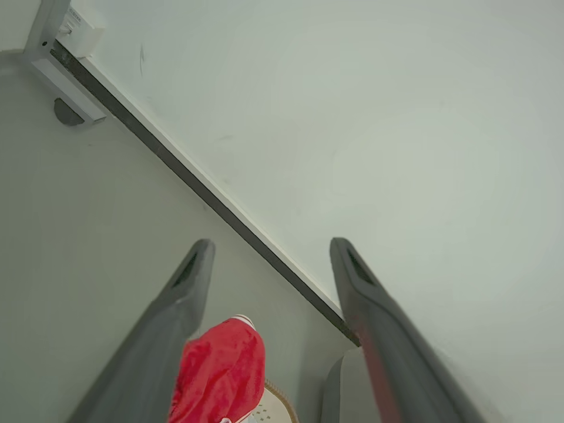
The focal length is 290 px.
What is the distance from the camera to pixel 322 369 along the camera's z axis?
2.701ft

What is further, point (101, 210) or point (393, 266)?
point (393, 266)

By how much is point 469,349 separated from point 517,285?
0.30 metres

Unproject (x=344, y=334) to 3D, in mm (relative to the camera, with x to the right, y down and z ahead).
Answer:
(221, 433, 996)

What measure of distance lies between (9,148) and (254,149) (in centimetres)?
50.1

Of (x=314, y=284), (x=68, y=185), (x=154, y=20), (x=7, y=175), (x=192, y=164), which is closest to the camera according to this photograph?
(x=7, y=175)

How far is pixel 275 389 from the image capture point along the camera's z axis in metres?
0.47

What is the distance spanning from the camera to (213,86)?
67.2 cm

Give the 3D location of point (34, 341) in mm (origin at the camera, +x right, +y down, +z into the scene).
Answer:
(-359, 188, 374)

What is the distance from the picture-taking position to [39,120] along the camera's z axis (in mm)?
568

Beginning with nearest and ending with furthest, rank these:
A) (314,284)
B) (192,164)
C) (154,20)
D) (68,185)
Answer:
(68,185) → (154,20) → (192,164) → (314,284)

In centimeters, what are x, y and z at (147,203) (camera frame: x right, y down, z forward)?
(-32.3, -1.9, 67.2)

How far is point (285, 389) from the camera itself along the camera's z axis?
67.7cm

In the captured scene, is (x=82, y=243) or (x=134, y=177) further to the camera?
(x=134, y=177)

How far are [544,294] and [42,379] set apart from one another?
1144 mm

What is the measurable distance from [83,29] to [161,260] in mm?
546

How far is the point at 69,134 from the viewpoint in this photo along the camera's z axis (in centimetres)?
60.7

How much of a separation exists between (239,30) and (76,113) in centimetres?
39.2

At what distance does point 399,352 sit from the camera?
0.06 metres

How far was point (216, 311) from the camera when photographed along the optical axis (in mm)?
655

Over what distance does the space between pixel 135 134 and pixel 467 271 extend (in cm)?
98.4

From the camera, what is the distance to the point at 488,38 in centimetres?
54.7

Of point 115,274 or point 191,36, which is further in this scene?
point 191,36
